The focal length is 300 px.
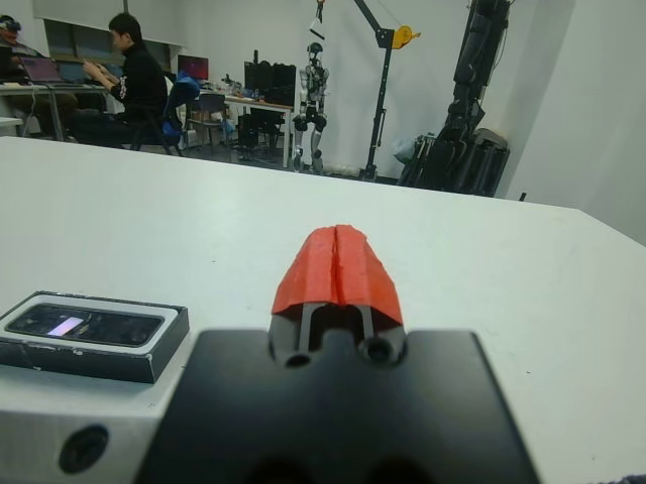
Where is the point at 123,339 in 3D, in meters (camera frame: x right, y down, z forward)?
(-0.123, 0.046, 0.176)

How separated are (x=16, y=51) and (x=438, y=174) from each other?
3.123m

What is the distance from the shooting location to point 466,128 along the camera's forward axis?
1.811 metres

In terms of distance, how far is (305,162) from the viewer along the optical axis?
3.149 meters

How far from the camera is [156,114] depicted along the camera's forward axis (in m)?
2.275

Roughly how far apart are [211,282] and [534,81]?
3.031 metres

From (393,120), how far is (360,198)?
2.772 meters

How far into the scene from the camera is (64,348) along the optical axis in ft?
0.543

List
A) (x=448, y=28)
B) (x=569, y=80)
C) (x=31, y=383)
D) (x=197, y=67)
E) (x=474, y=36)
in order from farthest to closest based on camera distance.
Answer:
(x=197, y=67), (x=448, y=28), (x=569, y=80), (x=474, y=36), (x=31, y=383)

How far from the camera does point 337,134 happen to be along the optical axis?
307.4cm

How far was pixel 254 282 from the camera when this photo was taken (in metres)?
0.285

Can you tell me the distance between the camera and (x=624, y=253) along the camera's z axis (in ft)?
1.647

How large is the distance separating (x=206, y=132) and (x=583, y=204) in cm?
361.1

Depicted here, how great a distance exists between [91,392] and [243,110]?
371.8 cm

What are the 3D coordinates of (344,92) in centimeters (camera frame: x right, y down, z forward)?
(11.2, -162.6, 288.7)

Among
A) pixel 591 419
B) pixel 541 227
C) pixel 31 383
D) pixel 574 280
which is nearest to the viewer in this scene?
pixel 31 383

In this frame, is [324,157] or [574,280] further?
[324,157]

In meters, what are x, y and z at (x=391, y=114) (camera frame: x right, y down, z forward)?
(0.569, -1.443, 2.949)

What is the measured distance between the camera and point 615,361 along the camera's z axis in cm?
25.6

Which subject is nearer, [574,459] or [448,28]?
[574,459]

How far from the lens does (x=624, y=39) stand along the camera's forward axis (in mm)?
1912

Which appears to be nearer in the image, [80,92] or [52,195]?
[52,195]

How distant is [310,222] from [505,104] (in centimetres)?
312.0
